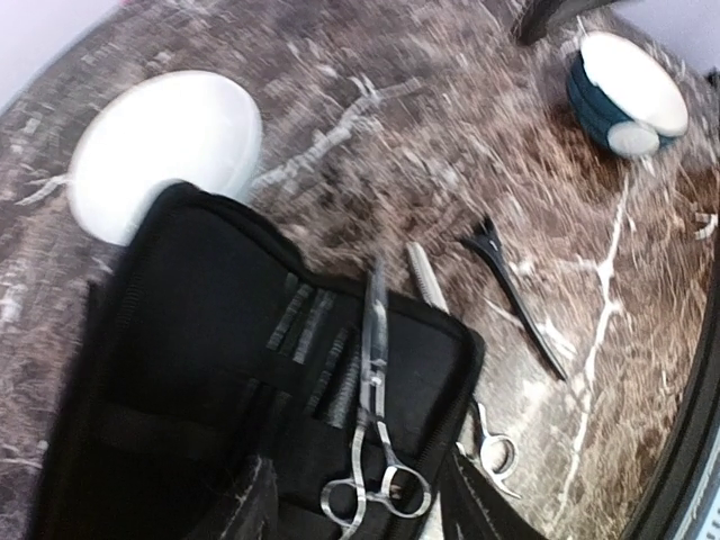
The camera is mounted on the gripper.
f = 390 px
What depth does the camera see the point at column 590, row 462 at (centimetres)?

Around 19.3 cm.

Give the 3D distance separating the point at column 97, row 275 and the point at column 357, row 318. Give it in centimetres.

Around 18.2 cm.

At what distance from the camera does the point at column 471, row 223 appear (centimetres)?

Around 24.5 cm.

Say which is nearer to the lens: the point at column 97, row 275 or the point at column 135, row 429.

The point at column 135, row 429.

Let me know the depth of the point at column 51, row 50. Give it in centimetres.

Around 32.4 cm.

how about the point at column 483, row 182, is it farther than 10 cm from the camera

Yes.

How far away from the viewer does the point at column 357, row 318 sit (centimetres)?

Around 21.4 cm.

